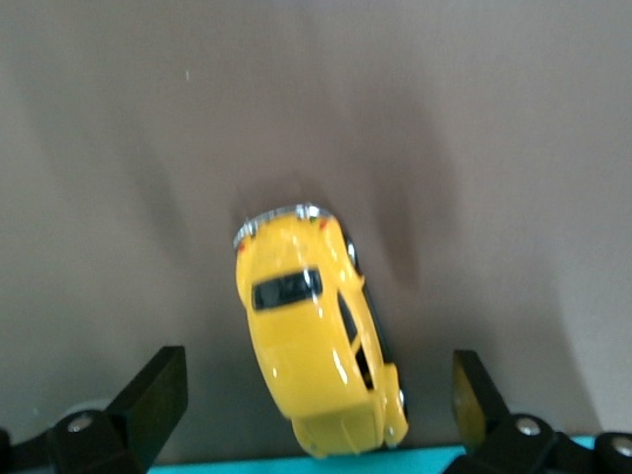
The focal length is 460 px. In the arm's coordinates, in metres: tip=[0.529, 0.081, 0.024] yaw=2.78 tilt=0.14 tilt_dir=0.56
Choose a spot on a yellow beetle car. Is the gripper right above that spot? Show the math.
Yellow beetle car: at (316, 345)
Where the gripper would land: (323, 359)
Gap right in the image ≈ -0.001 m
Gap up in the image ≈ 0.012 m
Image right, in the arm's axes = (cos(yaw), sin(yaw)) = (cos(2.78), sin(2.78)) = (-0.935, 0.354)
Image up, in the arm's axes = (-sin(yaw), cos(yaw)) = (-0.354, -0.935)
Move = gap right × image right + gap up × image up = -0.001 × (-0.935, 0.354) + 0.012 × (-0.354, -0.935) = (-0.003, -0.012) m
New position = tip + move = (0.529, 0.081) + (-0.003, -0.012) = (0.526, 0.069) m
Distance to move = √((-0.003)² + (-0.012)²) = 0.012 m
Lined up (within 0.02 m)? 0.012 < 0.02, so yes
